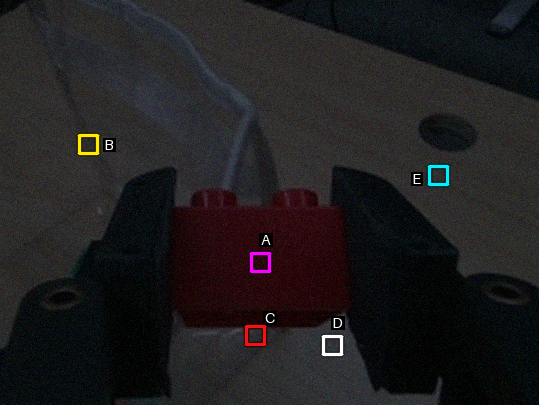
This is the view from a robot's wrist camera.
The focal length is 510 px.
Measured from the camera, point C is 35.5 centimeters away.
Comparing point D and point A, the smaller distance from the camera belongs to point A.
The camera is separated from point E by 44.5 centimeters.
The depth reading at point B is 40.5 centimeters.
